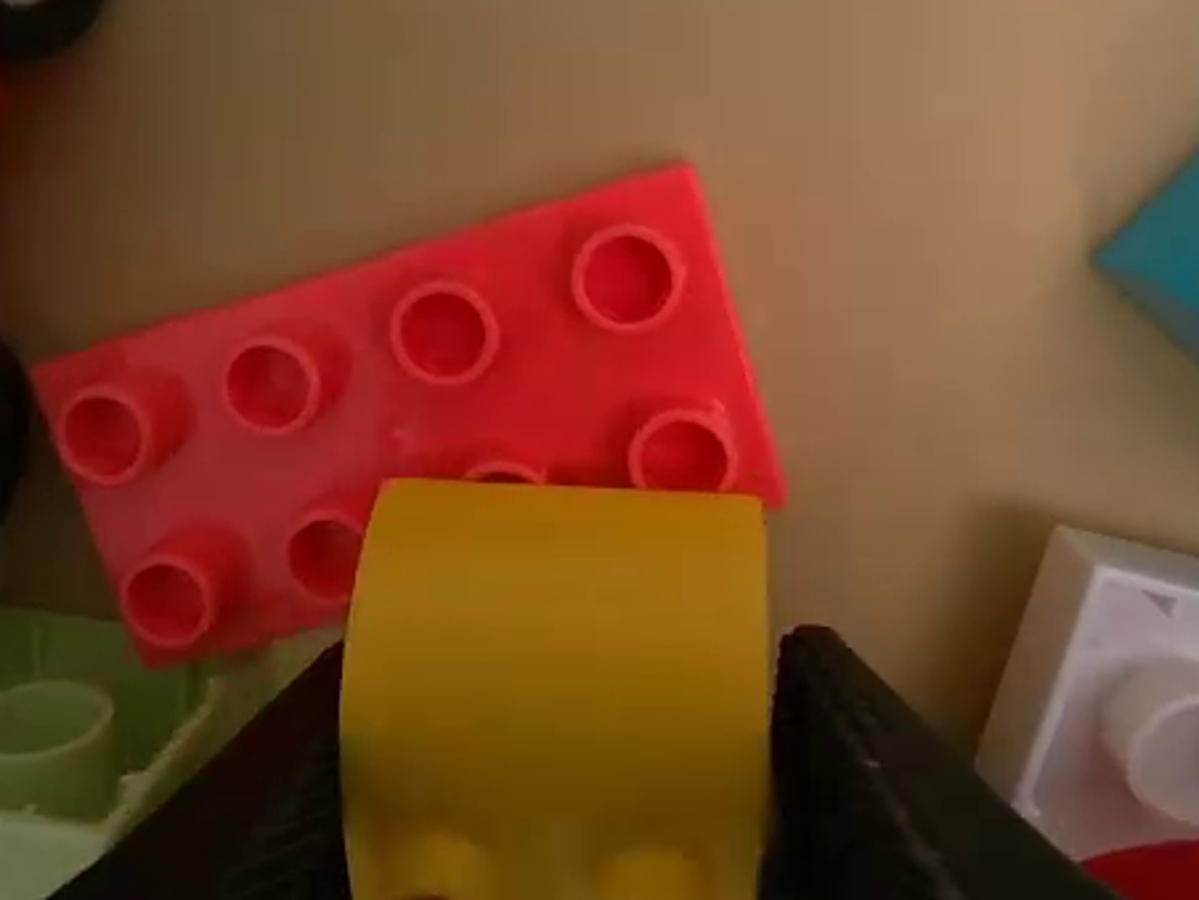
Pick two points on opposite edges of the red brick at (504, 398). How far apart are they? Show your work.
Actual span: about 6.2 cm
Endpoints: (88, 522), (736, 330)
Span in the image = sqrt((736 - 88)^2 + (522 - 330)^2) = 676 px
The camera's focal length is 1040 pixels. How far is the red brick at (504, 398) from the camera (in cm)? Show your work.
Depth = focal length * actual span / span in the image = 1040 * 6.2 / 676 = 9.5 cm
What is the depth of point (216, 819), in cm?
6.2
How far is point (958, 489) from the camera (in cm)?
10.1
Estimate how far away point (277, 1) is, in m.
0.099
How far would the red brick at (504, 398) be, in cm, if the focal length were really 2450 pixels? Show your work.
Depth = focal length * actual span / span in the image = 2450 * 6.2 / 676 = 22.5 cm
